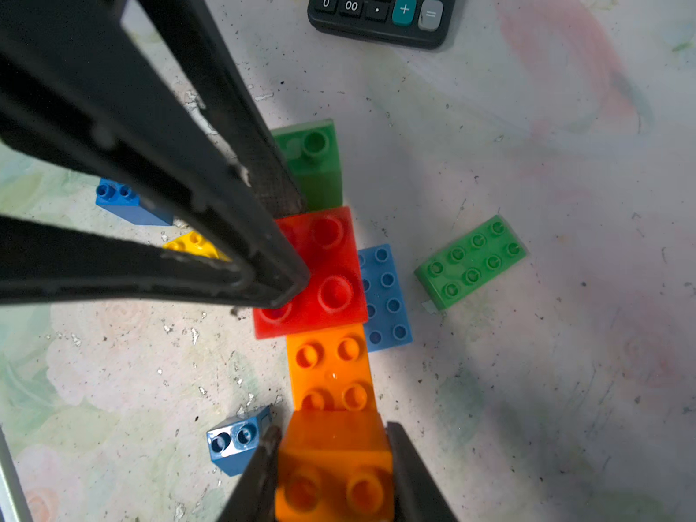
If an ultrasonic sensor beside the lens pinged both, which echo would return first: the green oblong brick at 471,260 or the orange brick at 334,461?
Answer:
the orange brick
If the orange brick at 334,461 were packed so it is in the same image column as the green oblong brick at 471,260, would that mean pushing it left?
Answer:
no
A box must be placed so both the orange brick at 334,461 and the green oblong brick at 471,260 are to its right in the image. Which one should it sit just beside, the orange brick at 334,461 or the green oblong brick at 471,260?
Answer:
the orange brick
